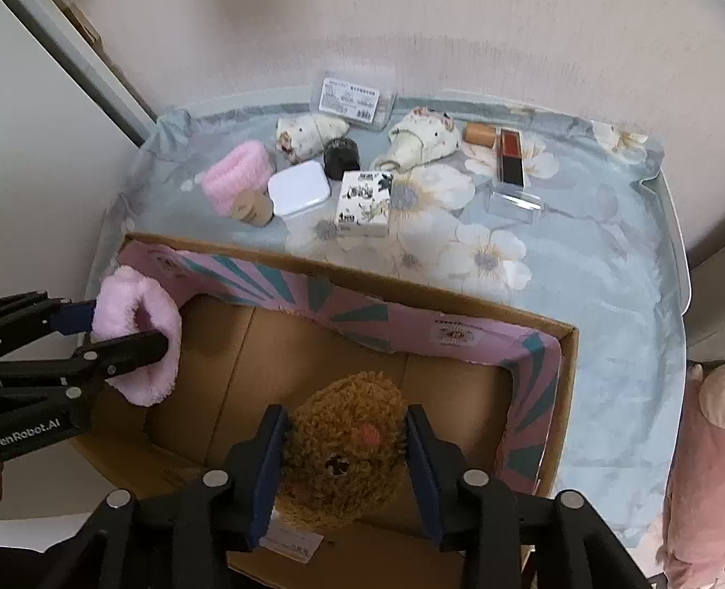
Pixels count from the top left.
(1) What depth would a depth sensor at the camera report for pixel <146, 213>?
Solution: Approx. 35.7 centimetres
(2) What depth would a depth sensor at the camera report for the cardboard box at <556, 387>?
Solution: Approx. 14.7 centimetres
(3) What depth would a depth sensor at the camera report for the brown plush toy at <344, 447>?
Solution: Approx. 10.3 centimetres
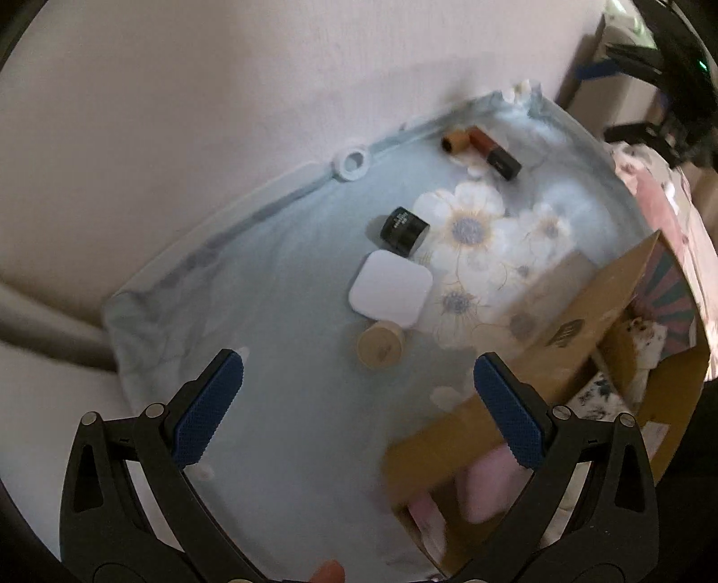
(4) What depth would a depth sensor at the camera report for the tan round cap at <380, 345>?
Solution: Approx. 20.2 centimetres
(5) What depth would a depth sensor at the camera report for the pale blue flowered tablecloth at <278, 340>?
Solution: Approx. 22.7 centimetres
(6) What depth would a depth sensor at the camera report for the white rounded square case at <391, 289>?
Solution: Approx. 23.8 centimetres
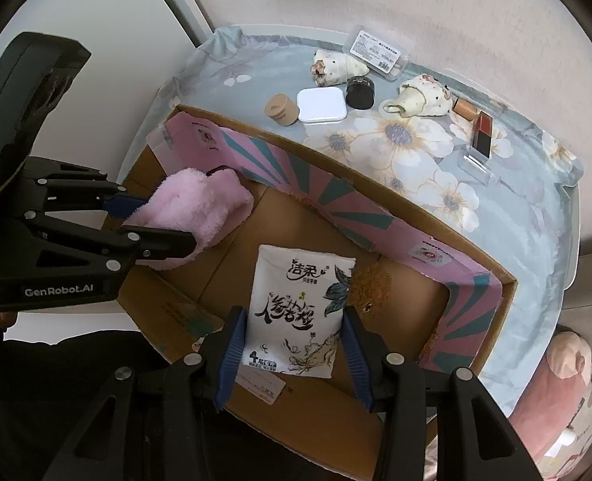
(7) What depth would a depth sensor at the camera report for the box at <410, 213>?
Solution: Approx. 12.9 centimetres
(8) What depth would a depth sensor at the camera report for pixel <338, 433>?
Solution: Approx. 11.8 centimetres
(9) What depth would a depth sensor at the camera report for the white tissue pack at <298, 310>?
Solution: Approx. 11.5 centimetres
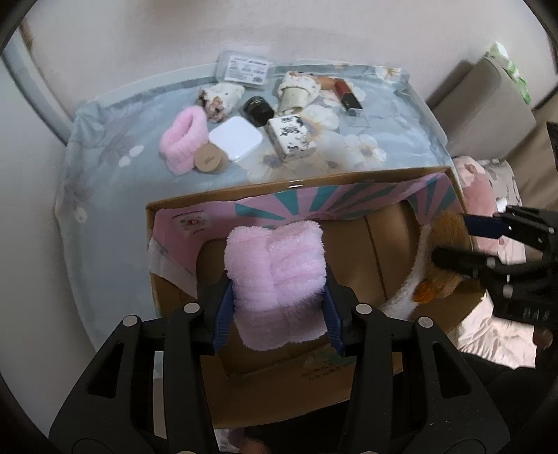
(10) What depth would a depth sensor at the camera report for pixel <333, 81>?
Solution: Approx. 32.6 centimetres
(11) What depth would a depth sensor at the camera report for pixel <297, 313>?
Solution: Approx. 10.3 centimetres
(12) What depth would a depth sensor at the camera report for pixel <343, 283>?
Solution: Approx. 23.5 centimetres
